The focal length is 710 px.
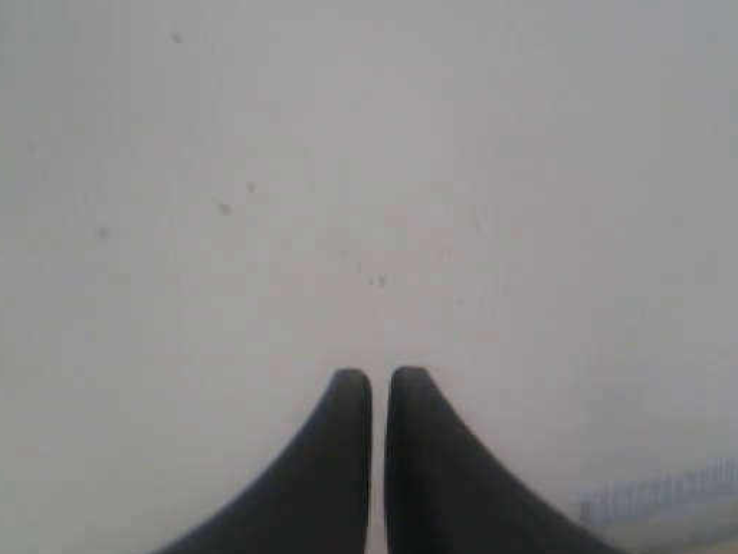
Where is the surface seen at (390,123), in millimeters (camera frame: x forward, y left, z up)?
(562, -17, 123)

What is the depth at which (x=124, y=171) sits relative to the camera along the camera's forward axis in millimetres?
554

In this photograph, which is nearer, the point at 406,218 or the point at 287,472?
the point at 287,472

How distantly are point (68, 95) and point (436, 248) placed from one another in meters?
0.308

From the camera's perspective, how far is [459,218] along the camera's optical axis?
58.4cm

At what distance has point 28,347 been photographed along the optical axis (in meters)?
0.577

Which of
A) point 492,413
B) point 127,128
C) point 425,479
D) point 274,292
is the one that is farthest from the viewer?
point 492,413

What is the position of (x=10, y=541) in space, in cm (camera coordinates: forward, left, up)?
(61.1, 30.1, -22.2)

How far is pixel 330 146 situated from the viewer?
0.562 m

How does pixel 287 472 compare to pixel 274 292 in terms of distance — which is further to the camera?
pixel 274 292

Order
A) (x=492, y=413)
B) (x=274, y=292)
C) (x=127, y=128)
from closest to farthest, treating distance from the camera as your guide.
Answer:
(x=127, y=128) → (x=274, y=292) → (x=492, y=413)

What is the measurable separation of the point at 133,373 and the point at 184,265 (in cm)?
10.0

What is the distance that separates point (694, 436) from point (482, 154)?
13.29 inches

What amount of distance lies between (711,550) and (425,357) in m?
0.320

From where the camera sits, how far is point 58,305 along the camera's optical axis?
57.2 cm

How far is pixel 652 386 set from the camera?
2.110 feet

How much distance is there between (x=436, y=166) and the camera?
572 millimetres

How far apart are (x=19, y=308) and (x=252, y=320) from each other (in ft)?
0.593

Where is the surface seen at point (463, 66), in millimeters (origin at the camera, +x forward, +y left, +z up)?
(556, -75, 166)

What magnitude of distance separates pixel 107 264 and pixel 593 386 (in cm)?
42.8

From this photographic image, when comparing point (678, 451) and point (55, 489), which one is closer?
point (55, 489)

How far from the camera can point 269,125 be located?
0.555 meters

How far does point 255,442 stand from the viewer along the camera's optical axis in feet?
2.001
